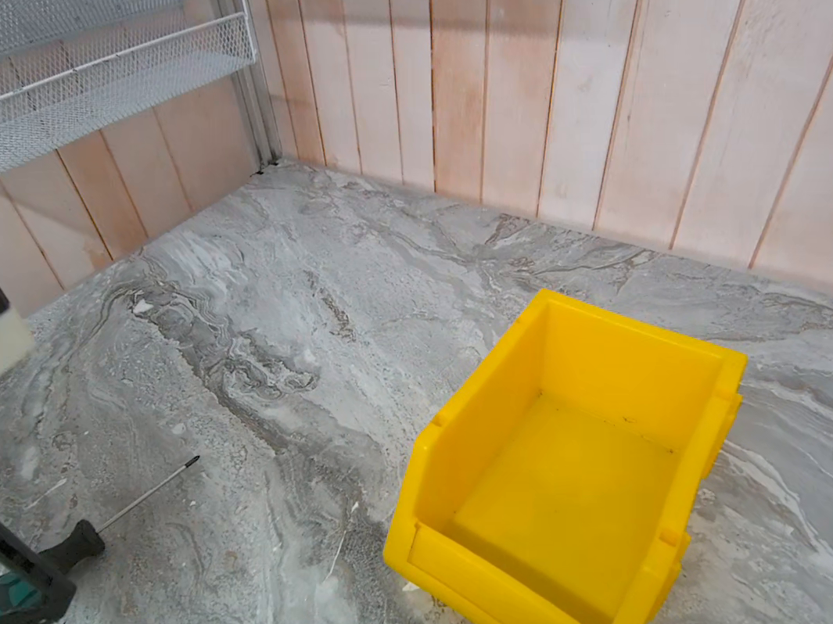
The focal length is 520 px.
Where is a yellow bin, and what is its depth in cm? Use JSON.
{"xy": [561, 463], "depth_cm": 33.8}
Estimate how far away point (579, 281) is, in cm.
46.8
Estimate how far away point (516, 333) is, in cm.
31.2
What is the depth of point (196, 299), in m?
0.518
